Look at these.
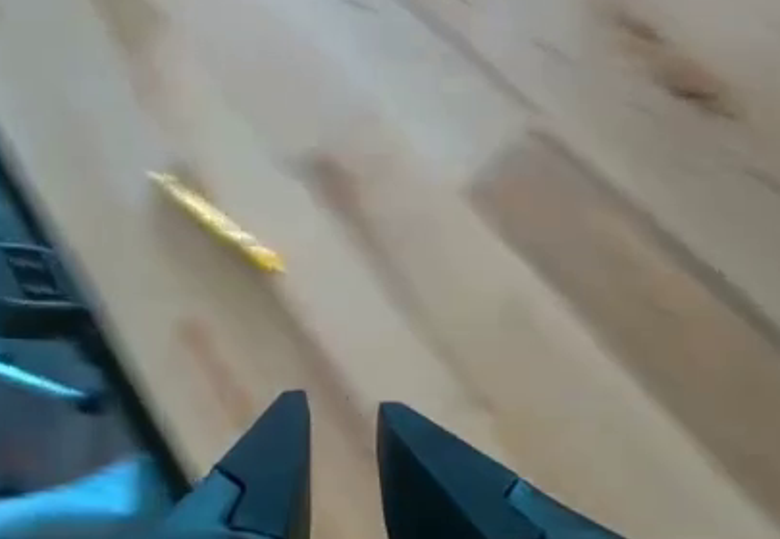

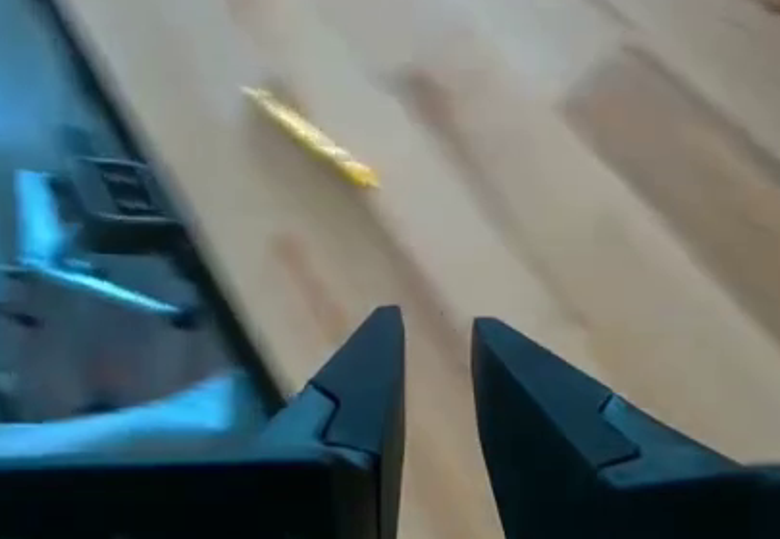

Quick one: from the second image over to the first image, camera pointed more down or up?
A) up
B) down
A) up
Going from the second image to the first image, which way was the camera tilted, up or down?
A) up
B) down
A) up
